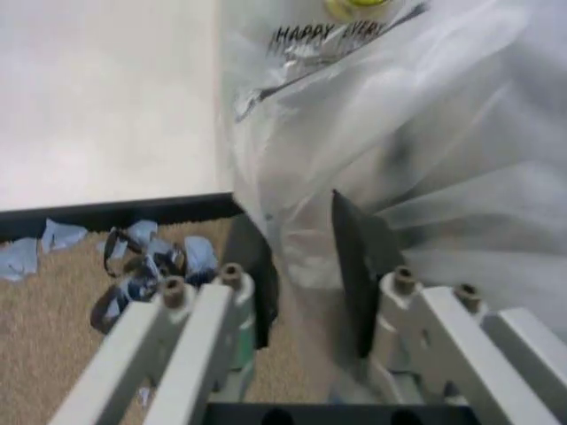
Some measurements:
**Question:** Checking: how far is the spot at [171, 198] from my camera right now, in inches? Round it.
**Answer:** The depth is 20 in.

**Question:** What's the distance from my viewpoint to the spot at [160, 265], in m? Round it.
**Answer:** Its depth is about 0.48 m.

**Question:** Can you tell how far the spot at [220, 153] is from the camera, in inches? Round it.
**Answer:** Depth: 19 in.

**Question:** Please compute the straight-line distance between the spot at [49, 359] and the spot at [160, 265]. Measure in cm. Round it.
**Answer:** Roughly 17 cm.

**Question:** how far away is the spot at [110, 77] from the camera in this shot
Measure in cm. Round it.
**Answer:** Somewhere near 35 cm.

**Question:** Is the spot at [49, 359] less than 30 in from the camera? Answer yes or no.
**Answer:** yes

